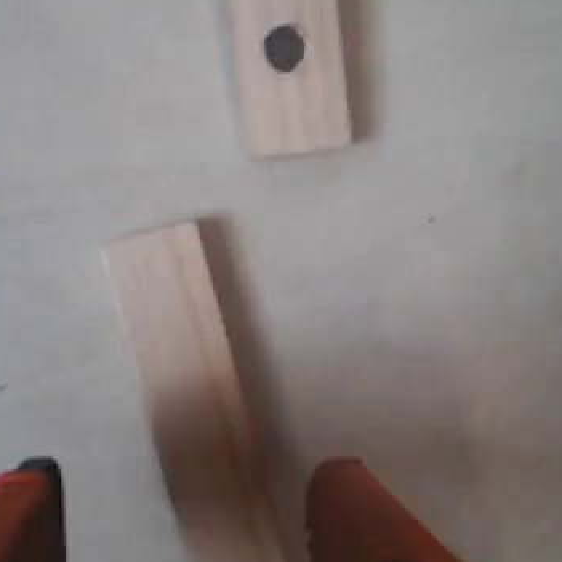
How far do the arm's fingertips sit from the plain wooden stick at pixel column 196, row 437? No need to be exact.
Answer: 2cm
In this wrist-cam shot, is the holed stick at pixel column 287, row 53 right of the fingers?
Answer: yes
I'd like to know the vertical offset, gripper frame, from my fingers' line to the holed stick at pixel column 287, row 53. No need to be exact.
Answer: up 7cm
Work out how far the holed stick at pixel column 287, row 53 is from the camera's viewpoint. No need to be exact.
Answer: 13cm
